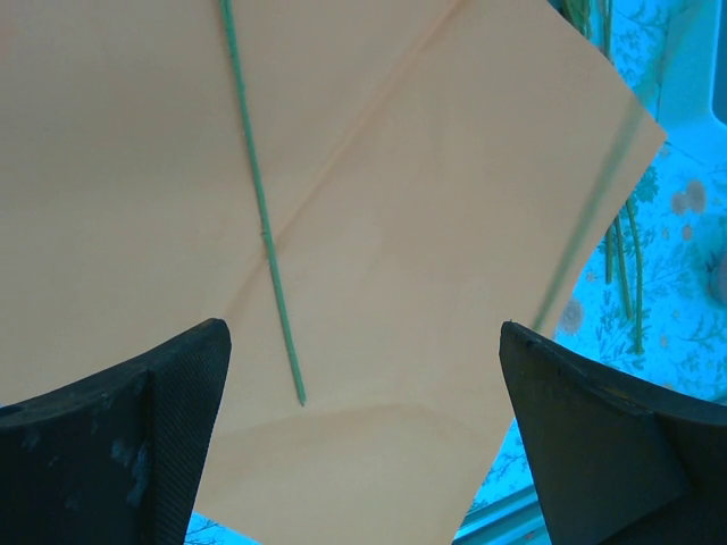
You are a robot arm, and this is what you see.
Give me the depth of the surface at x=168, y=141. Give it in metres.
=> 0.318 m
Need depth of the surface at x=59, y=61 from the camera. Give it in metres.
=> 0.294 m
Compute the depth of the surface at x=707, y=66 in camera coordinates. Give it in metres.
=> 0.516 m
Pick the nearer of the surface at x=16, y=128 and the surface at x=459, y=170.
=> the surface at x=16, y=128
